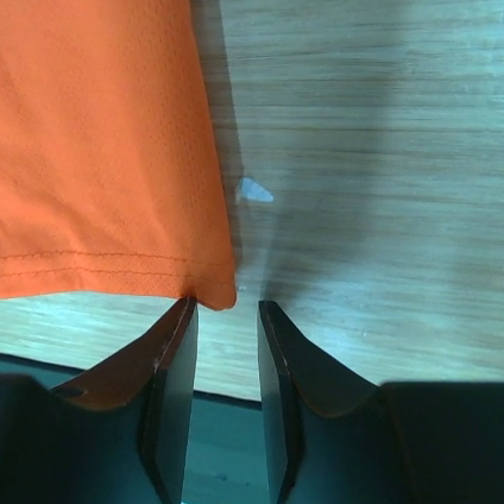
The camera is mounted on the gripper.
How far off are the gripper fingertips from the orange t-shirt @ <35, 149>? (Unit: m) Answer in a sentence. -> Distance from the claw tips to the orange t-shirt @ <35, 149> is estimated at 0.074 meters.
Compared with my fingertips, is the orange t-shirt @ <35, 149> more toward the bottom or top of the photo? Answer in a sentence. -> The orange t-shirt @ <35, 149> is closer to the top edge than the fingertips.
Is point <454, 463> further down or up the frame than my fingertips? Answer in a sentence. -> Point <454, 463> is further down in the frame.
